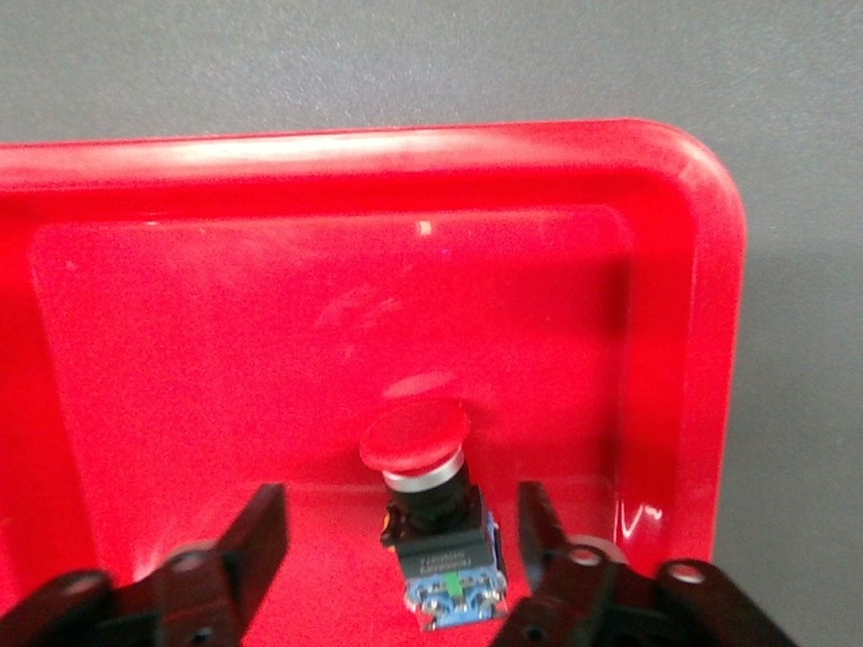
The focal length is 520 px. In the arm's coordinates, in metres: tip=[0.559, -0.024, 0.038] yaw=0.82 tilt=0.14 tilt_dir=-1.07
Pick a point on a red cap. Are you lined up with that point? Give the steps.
Red cap: pixel (414, 434)
Where the gripper would land: (405, 510)
Gap right in the image ≈ 0.003 m
Gap up in the image ≈ 0.023 m
Image right, in the arm's axes = (cos(yaw), sin(yaw)) = (cos(0.82), sin(0.82)) = (0.682, 0.731)
Image up, in the arm's axes = (-sin(yaw), cos(yaw)) = (-0.731, 0.682)
Move = gap right × image right + gap up × image up = 0.003 × (0.682, 0.731) + 0.023 × (-0.731, 0.682) = (-0.015, 0.018) m
Target = tip + move = (0.559, -0.024) + (-0.015, 0.018) = (0.544, -0.006) m
Length of the move = √((-0.015)² + 0.018²) = 0.023 m
Lined up (within 0.02 m)? 0.023 ≥ 0.02, so no
